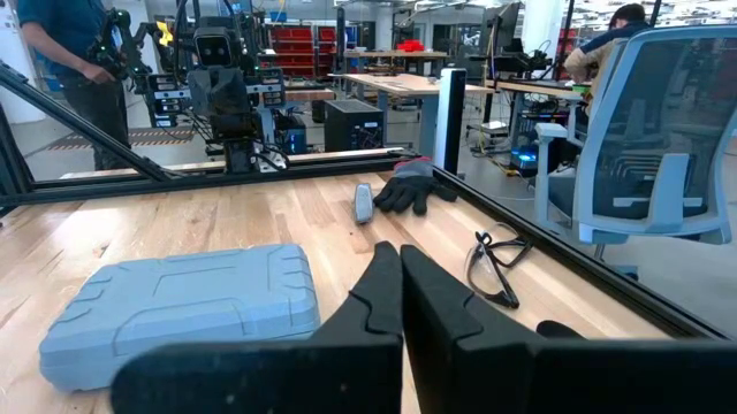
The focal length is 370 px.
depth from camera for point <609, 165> 77.8 cm
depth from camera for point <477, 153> 348.6 cm
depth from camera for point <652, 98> 71.8 cm
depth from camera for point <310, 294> 30.4 cm
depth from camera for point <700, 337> 31.6 cm
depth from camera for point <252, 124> 68.2 cm
